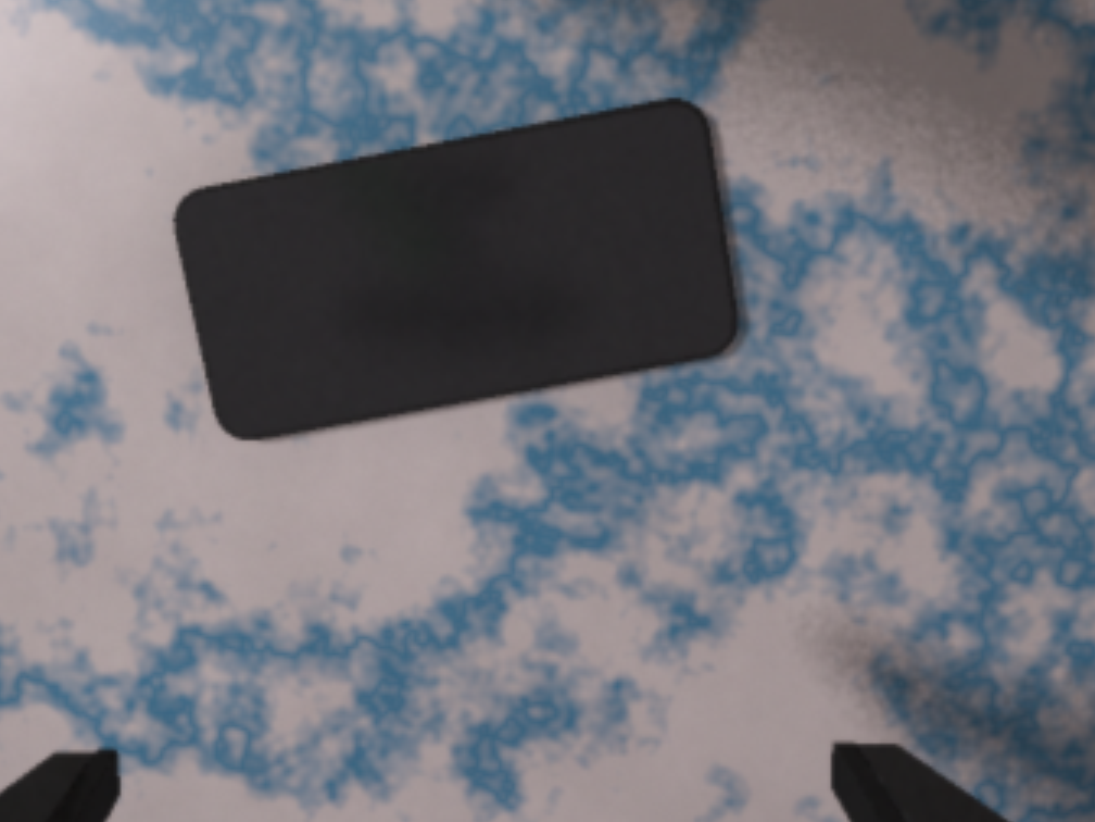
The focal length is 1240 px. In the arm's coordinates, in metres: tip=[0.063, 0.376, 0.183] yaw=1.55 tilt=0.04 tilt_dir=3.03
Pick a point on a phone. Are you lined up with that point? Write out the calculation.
Phone: pixel (461, 269)
Spot straight below the gripper: (464, 404)
Gap right in the picture ≈ 0.000 m
Gap up in the picture ≈ 0.037 m
Picture right, in the arm's axes = (cos(yaw), sin(yaw)) = (cos(1.55), sin(1.55)) = (0.021, 1.000)
Picture up, in the arm's axes = (-sin(yaw), cos(yaw)) = (-1.000, 0.021)
Move = gap right × picture right + gap up × picture up = 0.000 × (0.021, 1.000) + 0.037 × (-1.000, 0.021) = (-0.037, 0.001) m
Target = tip + move = (0.063, 0.376) + (-0.037, 0.001) = (0.026, 0.377) m
Length of the move = √((-0.037)² + 0.001²) = 0.037 m
Lined up (within 0.02 m)? 0.037 ≥ 0.02, so no
